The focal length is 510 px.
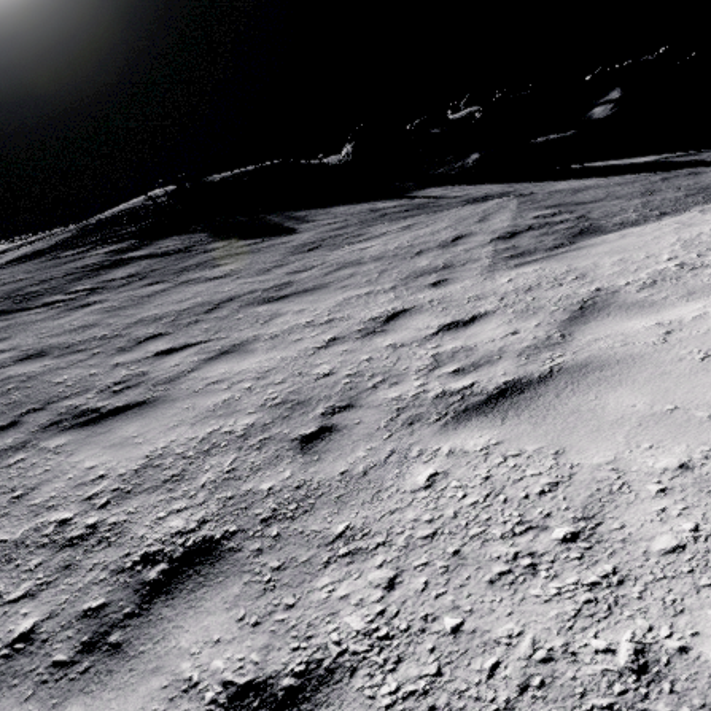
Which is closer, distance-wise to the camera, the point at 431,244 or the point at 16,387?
the point at 16,387

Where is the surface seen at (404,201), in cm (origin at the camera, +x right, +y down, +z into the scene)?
(161, -533, 1767)

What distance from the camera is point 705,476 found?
2.35 meters

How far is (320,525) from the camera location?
2.89 meters

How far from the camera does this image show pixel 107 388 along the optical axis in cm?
610

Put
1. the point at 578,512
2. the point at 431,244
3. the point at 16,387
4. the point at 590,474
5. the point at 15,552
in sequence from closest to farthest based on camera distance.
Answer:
1. the point at 578,512
2. the point at 590,474
3. the point at 15,552
4. the point at 16,387
5. the point at 431,244

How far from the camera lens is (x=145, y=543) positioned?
120 inches

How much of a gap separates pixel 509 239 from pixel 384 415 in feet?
19.2

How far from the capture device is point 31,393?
6378mm

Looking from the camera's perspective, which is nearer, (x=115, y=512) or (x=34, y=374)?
(x=115, y=512)

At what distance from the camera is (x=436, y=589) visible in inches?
88.1

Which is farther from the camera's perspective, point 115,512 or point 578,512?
point 115,512

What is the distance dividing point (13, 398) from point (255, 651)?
5.83m

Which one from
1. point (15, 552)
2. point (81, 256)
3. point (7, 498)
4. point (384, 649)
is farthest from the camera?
point (81, 256)

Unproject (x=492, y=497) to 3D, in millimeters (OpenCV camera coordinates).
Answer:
(671, 708, 2667)

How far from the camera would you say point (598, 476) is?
256cm

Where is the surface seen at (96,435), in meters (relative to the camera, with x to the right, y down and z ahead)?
(-2.59, 0.79, 4.84)

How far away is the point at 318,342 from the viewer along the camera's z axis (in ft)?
19.6

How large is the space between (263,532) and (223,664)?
0.81 m

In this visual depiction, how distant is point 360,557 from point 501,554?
68 cm

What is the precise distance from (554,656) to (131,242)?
64.2ft

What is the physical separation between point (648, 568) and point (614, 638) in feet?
1.10

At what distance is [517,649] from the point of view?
188 centimetres
